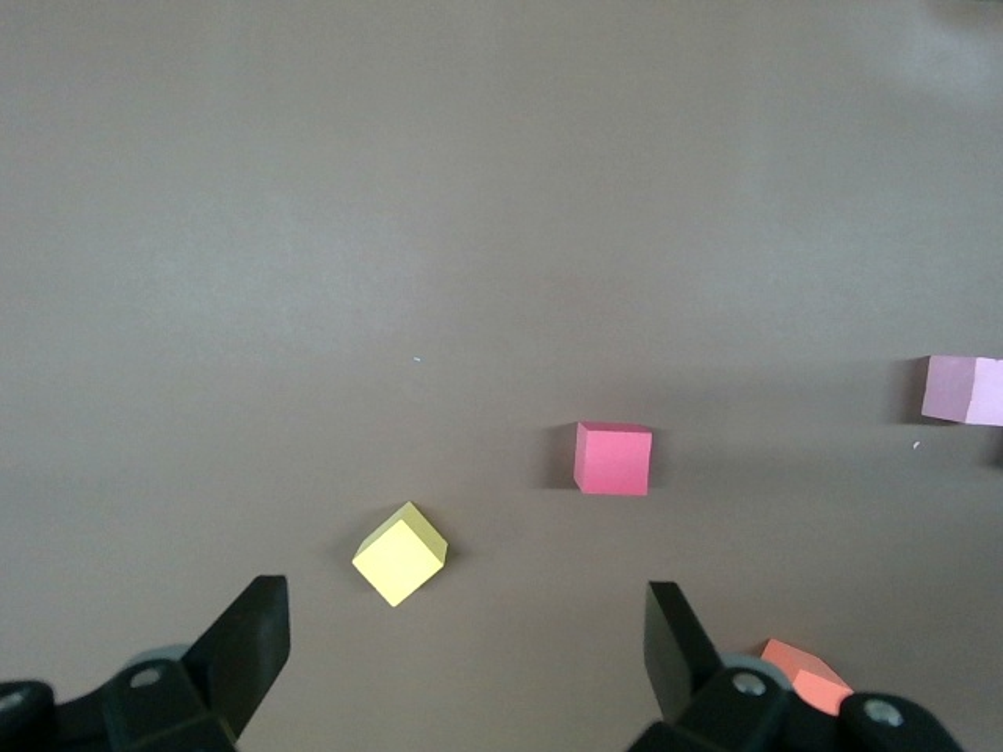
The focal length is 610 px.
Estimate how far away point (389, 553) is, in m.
0.565
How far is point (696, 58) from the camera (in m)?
0.590
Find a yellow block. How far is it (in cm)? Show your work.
Pixel: (400, 552)
Endpoints: (370, 583), (434, 526)
Size in pixels = √((434 - 370)² + (583 - 526)²) = 86 px
Real size ≈ 8.2 cm
Distance from the camera = focal length × real size / size in pixels = 610 × 8.2 / 86 = 58.2 cm
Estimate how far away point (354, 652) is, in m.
0.635
